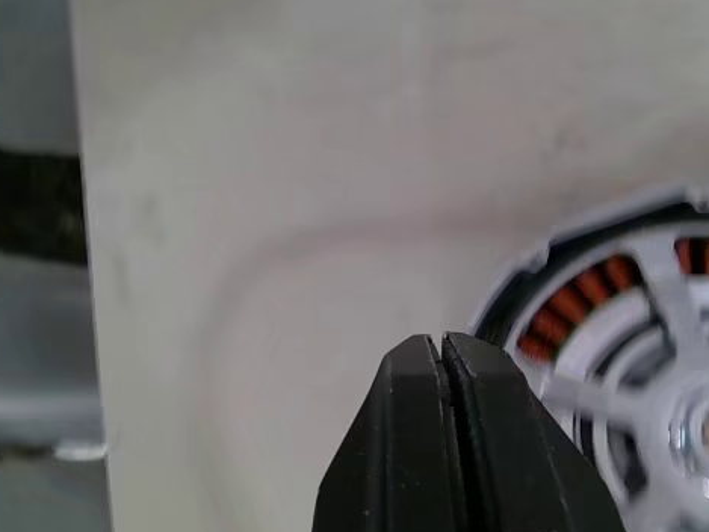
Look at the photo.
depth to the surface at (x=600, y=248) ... 0.127 metres
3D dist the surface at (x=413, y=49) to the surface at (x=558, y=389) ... 0.091 metres
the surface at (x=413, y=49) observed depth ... 0.152 metres
